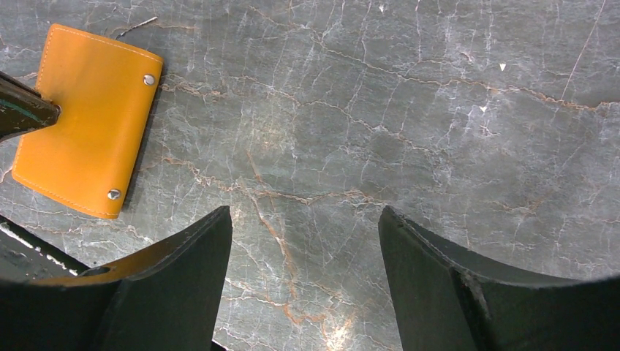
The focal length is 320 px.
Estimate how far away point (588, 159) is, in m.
0.159
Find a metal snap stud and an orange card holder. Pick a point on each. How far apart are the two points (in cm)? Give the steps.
Metal snap stud: pixel (115, 193), depth ≈ 19.5 cm
Orange card holder: pixel (97, 78), depth ≈ 18.8 cm
Difference across the image ≈ 7.0 cm
Depth difference = 19.5 - 18.8 = 0.7 cm
Distance = √(difference across the image² + depth difference²) = √(7.0² + 0.7²) = 7.0 cm
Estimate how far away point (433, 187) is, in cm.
17.3
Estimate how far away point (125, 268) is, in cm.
7.7
